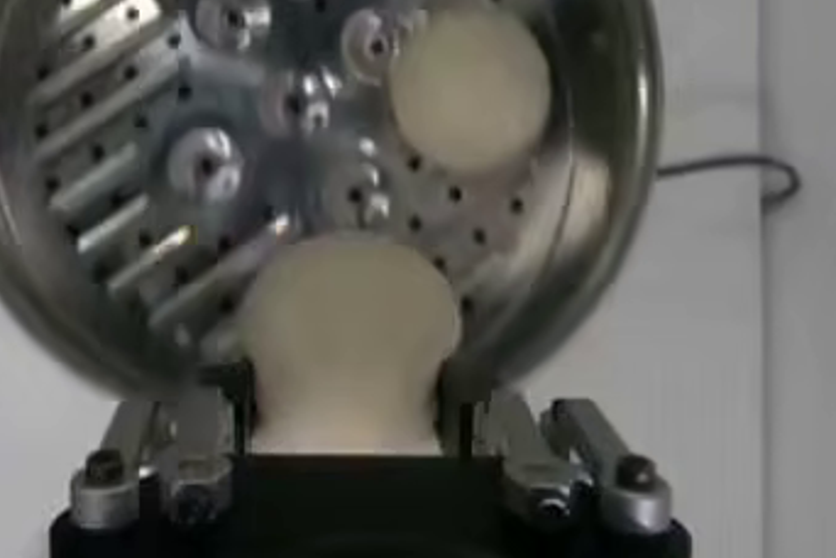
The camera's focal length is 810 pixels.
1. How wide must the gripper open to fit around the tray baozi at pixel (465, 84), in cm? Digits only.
7.3
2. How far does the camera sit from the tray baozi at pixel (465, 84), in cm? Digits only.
36.0
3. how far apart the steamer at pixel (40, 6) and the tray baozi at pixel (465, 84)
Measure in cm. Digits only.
20.0
